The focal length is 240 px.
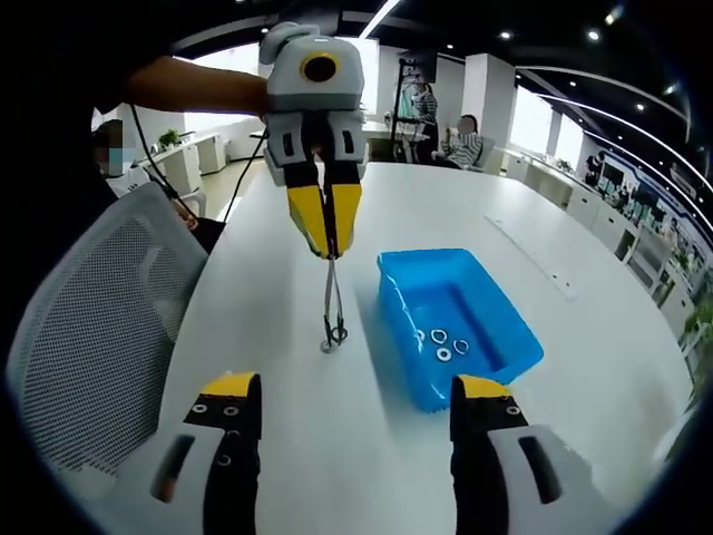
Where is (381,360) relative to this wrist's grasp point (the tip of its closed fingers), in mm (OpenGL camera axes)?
(18, -22, -86)

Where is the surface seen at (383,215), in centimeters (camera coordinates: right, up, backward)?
(4.9, 11.0, -45.0)

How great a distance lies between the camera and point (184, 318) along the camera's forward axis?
0.739 ft

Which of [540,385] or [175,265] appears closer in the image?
[540,385]

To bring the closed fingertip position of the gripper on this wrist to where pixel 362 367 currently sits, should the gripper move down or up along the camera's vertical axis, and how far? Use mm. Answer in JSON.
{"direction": "down", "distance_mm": 26}

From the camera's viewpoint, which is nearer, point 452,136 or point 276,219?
point 276,219

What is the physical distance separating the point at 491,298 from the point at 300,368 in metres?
0.21

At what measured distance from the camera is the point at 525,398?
16.9 cm

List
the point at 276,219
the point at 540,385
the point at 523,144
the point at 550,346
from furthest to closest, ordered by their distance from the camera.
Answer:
the point at 523,144, the point at 276,219, the point at 550,346, the point at 540,385

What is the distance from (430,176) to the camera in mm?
722

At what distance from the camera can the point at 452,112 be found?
3.41 meters

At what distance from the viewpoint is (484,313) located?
0.783 feet

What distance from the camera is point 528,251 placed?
0.39m

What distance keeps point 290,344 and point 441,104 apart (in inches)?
185.97

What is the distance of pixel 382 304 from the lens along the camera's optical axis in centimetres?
26.0

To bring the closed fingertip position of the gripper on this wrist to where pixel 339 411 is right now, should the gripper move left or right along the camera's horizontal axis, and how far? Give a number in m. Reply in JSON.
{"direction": "left", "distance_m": 0.020}

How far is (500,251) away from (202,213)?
122.5 cm

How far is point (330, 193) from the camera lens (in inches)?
5.84

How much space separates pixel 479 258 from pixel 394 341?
0.23 m

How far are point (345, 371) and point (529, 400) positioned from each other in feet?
0.64

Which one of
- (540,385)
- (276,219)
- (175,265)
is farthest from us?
(276,219)

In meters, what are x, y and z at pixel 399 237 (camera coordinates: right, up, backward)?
(0.068, 0.057, -0.387)

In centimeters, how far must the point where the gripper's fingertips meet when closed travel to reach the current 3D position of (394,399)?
7.8

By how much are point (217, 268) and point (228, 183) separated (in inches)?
127.22

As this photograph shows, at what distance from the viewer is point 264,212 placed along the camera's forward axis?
1.456 ft

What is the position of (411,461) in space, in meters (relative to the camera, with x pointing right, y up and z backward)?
(0.041, -0.148, -0.135)

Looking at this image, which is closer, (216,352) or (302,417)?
(302,417)
